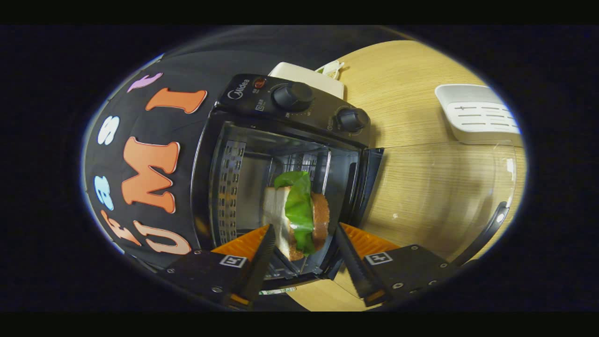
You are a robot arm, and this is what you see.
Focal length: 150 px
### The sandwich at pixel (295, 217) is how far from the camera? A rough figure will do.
It's roughly 137mm from the lens.

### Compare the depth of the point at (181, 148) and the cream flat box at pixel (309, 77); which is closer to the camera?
Closer: the cream flat box at pixel (309, 77)

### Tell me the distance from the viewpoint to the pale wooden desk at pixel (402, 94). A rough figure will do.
156mm.

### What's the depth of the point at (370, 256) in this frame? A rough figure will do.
Roughly 72mm.

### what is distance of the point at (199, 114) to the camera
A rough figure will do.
Estimated at 471mm.

